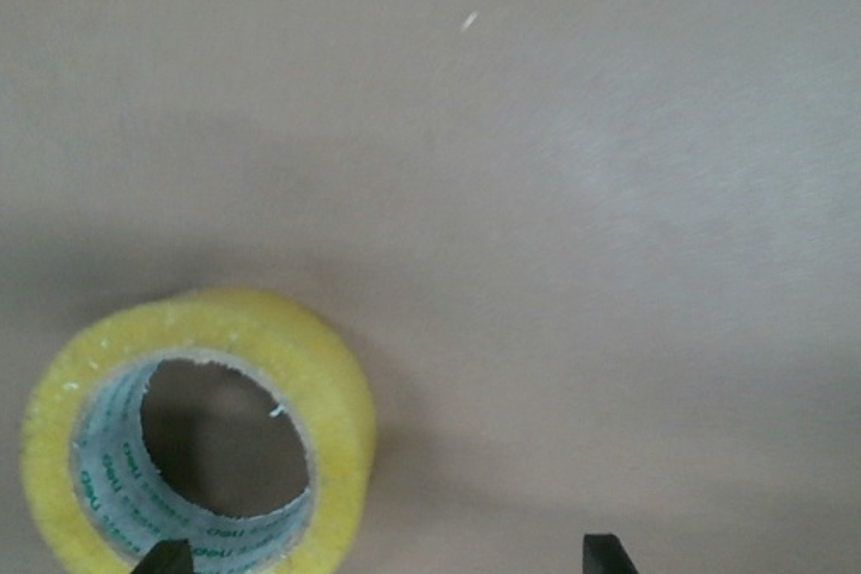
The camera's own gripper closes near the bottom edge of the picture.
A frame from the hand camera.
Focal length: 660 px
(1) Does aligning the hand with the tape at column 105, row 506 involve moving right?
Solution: no
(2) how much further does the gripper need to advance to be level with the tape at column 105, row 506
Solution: approx. 51 mm
